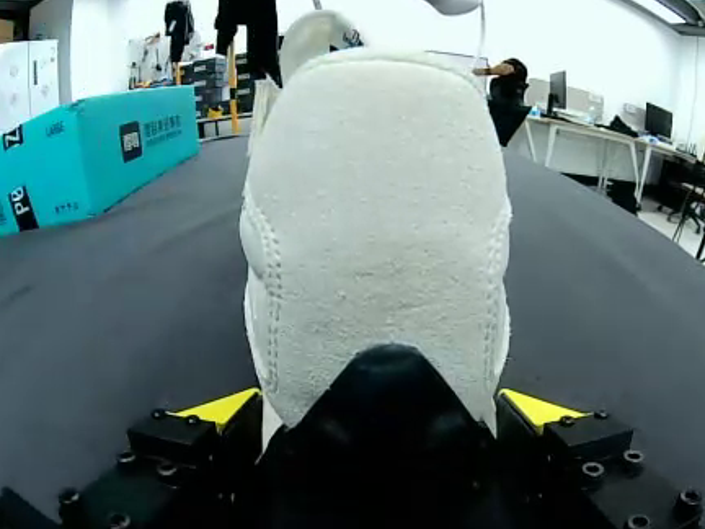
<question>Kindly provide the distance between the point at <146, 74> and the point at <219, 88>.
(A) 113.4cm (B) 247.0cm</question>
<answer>A</answer>
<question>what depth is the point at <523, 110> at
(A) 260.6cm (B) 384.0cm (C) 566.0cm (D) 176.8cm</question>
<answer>D</answer>
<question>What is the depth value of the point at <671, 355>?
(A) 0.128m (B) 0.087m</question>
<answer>A</answer>
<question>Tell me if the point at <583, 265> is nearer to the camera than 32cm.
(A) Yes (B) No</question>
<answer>A</answer>
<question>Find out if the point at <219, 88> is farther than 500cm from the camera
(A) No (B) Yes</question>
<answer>A</answer>
